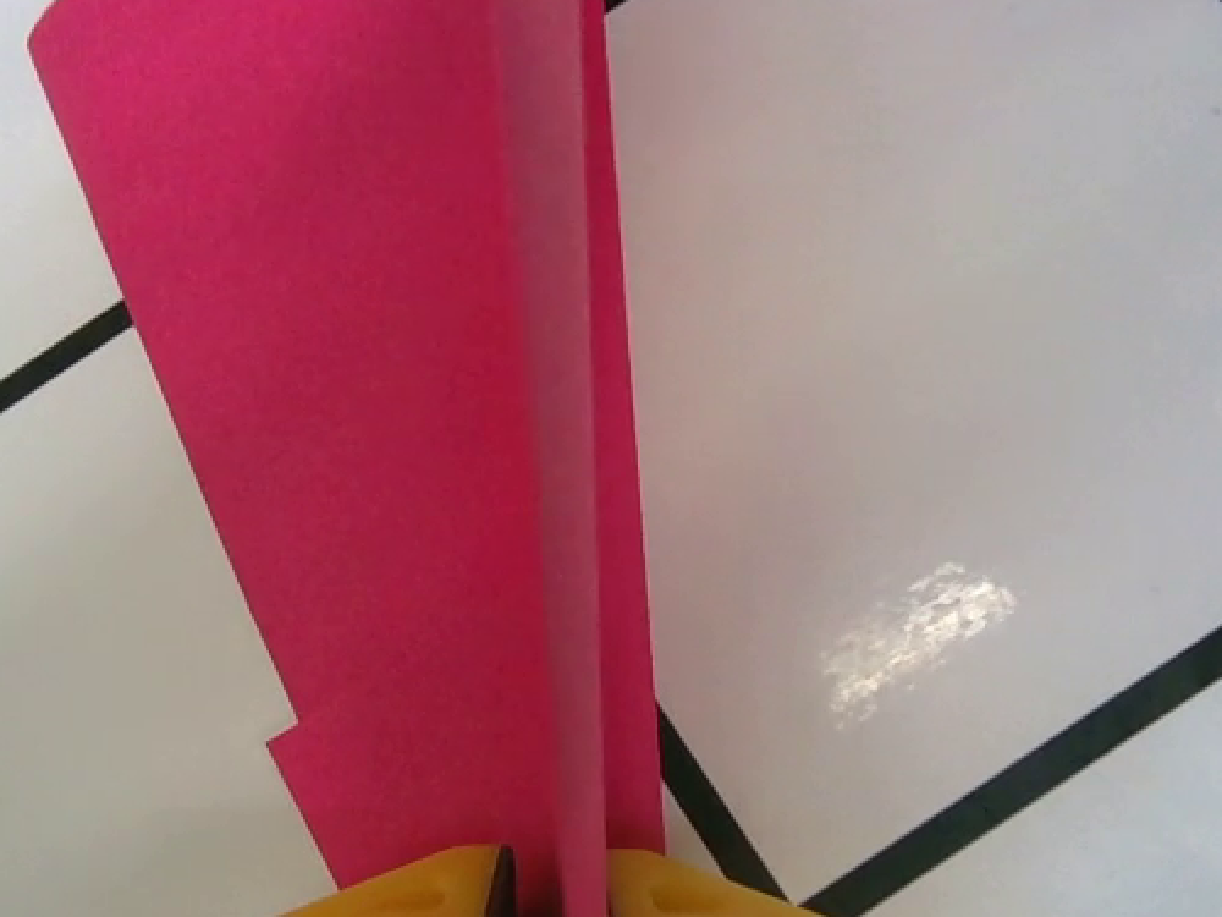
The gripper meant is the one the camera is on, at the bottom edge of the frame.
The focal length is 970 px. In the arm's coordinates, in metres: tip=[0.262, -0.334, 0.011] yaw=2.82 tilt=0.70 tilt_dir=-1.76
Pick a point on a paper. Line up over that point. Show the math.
Paper: at (343, 155)
Where the gripper would land: (554, 890)
Offset right in the picture: about -0.026 m
Offset up in the picture: about 0.083 m
Picture right, in the arm's axes = (cos(yaw), sin(yaw)) = (cos(2.82), sin(2.82)) = (-0.949, 0.316)
Picture up, in the arm's axes = (-sin(yaw), cos(yaw)) = (-0.316, -0.949)
Move = offset right * picture right + offset up * picture up = -0.026 * (-0.949, 0.316) + 0.083 * (-0.316, -0.949) = (-0.002, -0.087) m
Target = tip + move = (0.262, -0.334) + (-0.002, -0.087) = (0.260, -0.421) m
Distance to move = sqrt((-0.002)^2 + (-0.087)^2) = 0.087 m
Lined up before moving (within 0.02 m)? 0.087 >= 0.02, so no
